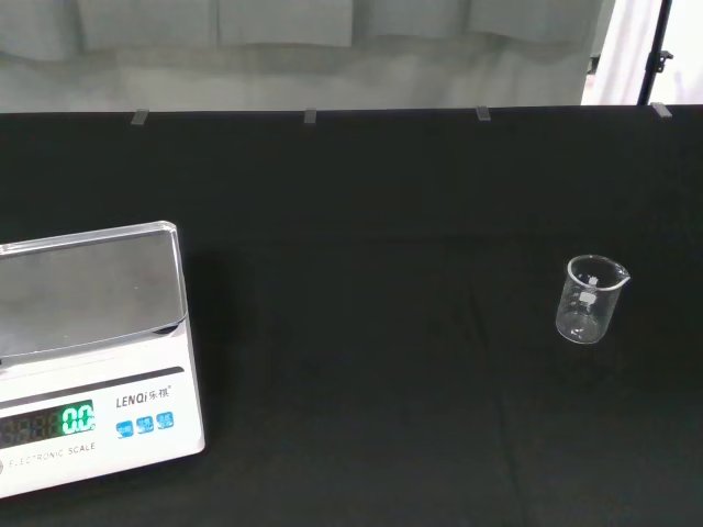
Seen from the camera, of the spot at (160, 70) and the spot at (130, 144) the further one is the spot at (160, 70).
The Euclidean distance from the spot at (160, 70) to the spot at (182, 239) measures 57.9cm.
The spot at (637, 18) sits 120.4cm from the camera.
Checking the spot at (23, 256) against the spot at (182, 239), the farther from the camera turns out to be the spot at (182, 239).
The estimated depth of the spot at (538, 507) from the camera is 54.3cm.
The direct distance between the spot at (538, 507) and the spot at (637, 18) works out to 98.3cm.
The spot at (130, 148) appears at a camera distance of 96.3cm.
